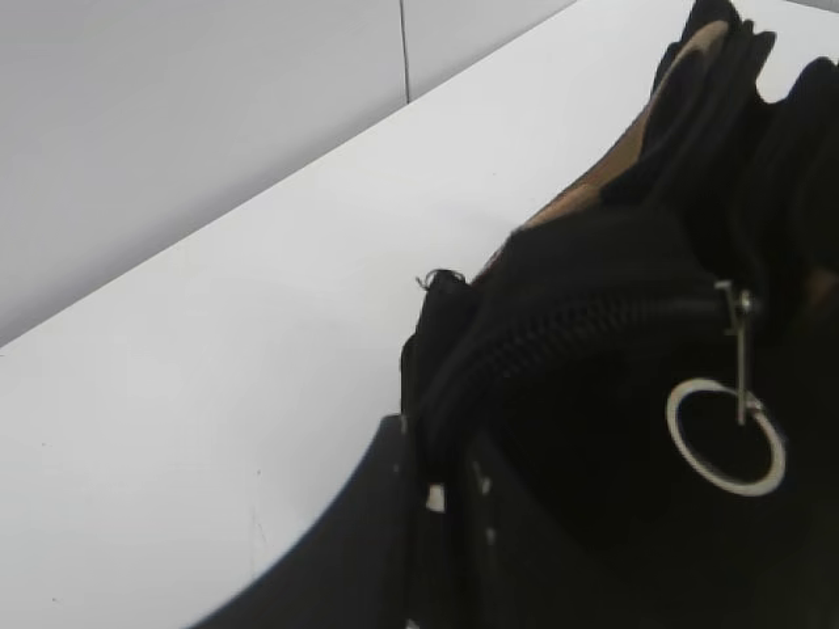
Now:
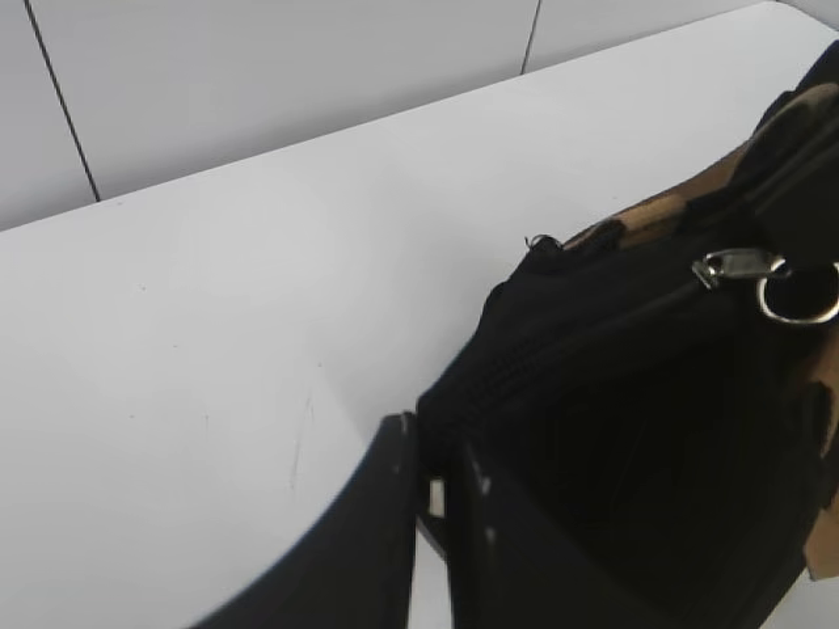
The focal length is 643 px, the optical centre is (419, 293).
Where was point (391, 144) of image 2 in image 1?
[291, 209]
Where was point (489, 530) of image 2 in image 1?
on the gripper
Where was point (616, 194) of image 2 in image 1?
[536, 194]
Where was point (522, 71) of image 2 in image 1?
[408, 99]
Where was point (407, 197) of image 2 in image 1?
[320, 258]
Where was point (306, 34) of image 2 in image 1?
[165, 121]
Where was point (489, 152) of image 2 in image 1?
[396, 188]
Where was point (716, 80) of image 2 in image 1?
[601, 57]
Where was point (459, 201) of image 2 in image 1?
[377, 246]
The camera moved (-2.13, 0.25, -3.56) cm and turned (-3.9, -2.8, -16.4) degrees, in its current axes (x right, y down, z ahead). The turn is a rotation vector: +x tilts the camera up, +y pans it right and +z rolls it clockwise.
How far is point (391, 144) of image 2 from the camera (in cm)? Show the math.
In image 1: (291, 209)
Lens distortion: small
Without the rotation = (291, 209) rotated by (3.9, 2.8, 16.4) degrees = (357, 137)
Parallax in x = 357 - 391 = -34 px
Pixels from centre = 357 - 419 = -62 px
Depth = (focal length × move right - pixels from centre × move ahead) / parallax = (643 × (-2.13) - (-62) × (-3.56)) / (-34) = (-1369.59 - 220.72) / (-34) = -1590.31 / (-34) = 46.8 cm
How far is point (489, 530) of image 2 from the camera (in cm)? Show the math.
In image 1: it moves with the camera, so can't triangulate
Estimated depth ≈ 8.0 cm
